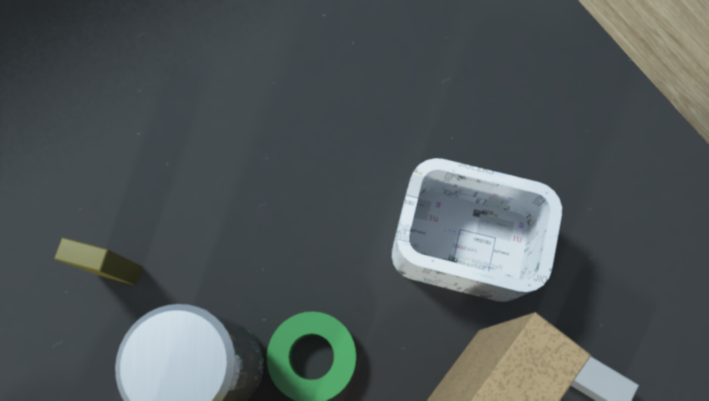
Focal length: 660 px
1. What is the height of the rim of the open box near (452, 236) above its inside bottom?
approximately 57 mm
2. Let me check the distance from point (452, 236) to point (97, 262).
approximately 250 mm
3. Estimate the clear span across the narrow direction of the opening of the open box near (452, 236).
approximately 60 mm
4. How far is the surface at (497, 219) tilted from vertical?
approximately 90 degrees
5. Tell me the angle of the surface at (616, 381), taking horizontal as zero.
approximately 0 degrees
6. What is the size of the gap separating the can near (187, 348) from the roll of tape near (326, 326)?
approximately 5 mm
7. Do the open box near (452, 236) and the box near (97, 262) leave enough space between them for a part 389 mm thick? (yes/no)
no
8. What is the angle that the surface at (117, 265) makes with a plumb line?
approximately 0 degrees
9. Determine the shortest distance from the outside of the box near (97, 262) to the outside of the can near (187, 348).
approximately 54 mm
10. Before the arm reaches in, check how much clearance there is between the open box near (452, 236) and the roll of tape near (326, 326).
approximately 58 mm
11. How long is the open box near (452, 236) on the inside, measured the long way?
approximately 88 mm
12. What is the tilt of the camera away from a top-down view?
approximately 15 degrees
